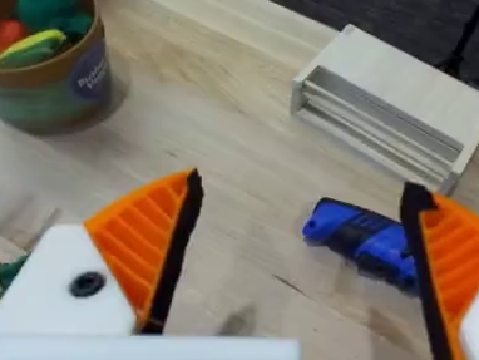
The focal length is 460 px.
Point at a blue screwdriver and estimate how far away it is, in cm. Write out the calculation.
Pixel: (363, 236)
Opposite edges: (357, 267), (379, 214)
Apparent size = √((379 − 357)² + (267 − 214)²) = 57 px
Actual size ≈ 5.0 cm
Distance = focal length × actual size / apparent size = 460 × 5.0 / 57 = 40.4 cm
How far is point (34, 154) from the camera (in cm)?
44.5
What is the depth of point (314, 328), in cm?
37.9
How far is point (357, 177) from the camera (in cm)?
46.3
